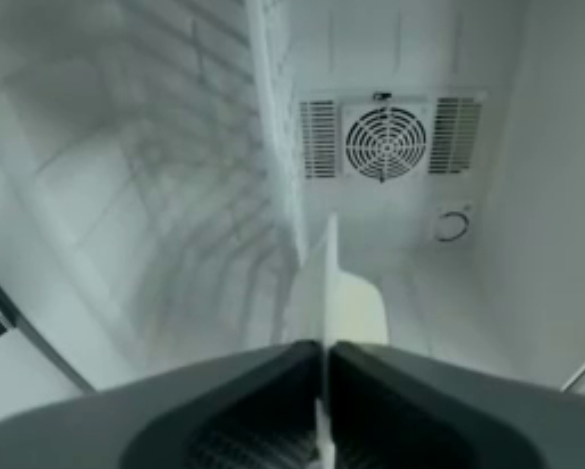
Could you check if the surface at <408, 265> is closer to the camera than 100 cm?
Yes.
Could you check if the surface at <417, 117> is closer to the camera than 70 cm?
Yes.
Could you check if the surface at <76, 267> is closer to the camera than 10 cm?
No.
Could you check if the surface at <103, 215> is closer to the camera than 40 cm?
Yes.
